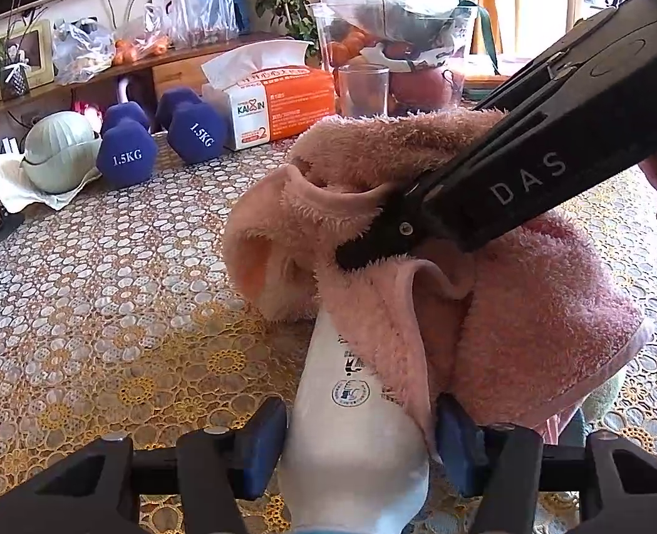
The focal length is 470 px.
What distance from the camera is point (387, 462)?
10.4 cm

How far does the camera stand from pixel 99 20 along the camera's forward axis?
1.527m

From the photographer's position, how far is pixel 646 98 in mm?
75

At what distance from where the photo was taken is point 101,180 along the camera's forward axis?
1.533ft

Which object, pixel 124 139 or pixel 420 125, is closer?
pixel 420 125

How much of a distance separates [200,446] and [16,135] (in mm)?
1995

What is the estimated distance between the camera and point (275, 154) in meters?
0.478

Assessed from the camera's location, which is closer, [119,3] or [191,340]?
[191,340]

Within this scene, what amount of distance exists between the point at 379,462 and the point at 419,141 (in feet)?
0.334

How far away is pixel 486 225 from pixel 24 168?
0.492 m

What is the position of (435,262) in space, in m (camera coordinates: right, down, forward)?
(0.033, -0.002, 0.144)

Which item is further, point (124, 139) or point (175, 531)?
point (124, 139)

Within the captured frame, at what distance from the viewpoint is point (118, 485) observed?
0.232ft

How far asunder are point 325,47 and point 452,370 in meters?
0.549

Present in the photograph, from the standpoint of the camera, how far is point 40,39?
142.6 cm

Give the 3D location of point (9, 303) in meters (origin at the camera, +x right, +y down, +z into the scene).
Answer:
(-0.238, 0.023, 0.290)

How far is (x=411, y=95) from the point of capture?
1.837 feet

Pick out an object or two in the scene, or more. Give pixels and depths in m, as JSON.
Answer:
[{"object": "white container", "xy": [358, 429], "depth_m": 0.110}, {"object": "worktop", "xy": [82, 316], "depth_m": 0.272}]
